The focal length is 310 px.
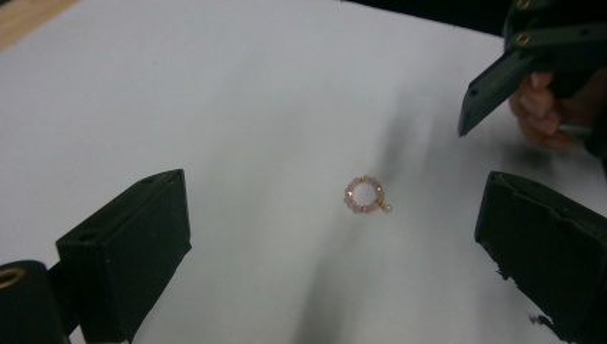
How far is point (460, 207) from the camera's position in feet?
0.68

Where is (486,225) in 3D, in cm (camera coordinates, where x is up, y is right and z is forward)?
(-1.5, 5.0, 8.5)

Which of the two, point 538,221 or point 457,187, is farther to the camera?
point 457,187

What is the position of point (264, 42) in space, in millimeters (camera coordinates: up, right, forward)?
(124, -38, 296)

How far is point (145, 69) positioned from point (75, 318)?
0.25 m

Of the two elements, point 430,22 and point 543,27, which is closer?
point 543,27

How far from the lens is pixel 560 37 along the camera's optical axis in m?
0.14

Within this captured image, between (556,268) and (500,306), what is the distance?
0.14 m

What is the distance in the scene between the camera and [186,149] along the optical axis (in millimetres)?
221

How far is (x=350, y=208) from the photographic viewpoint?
20.3cm

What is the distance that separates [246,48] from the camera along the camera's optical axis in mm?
290

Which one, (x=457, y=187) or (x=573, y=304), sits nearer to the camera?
(x=573, y=304)

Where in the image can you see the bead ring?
(367, 195)

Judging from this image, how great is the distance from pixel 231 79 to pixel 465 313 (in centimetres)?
23.8

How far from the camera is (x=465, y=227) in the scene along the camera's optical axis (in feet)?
0.66

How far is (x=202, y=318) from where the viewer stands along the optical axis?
6.33 inches

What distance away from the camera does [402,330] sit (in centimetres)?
16.4

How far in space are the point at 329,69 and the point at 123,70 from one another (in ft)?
0.58
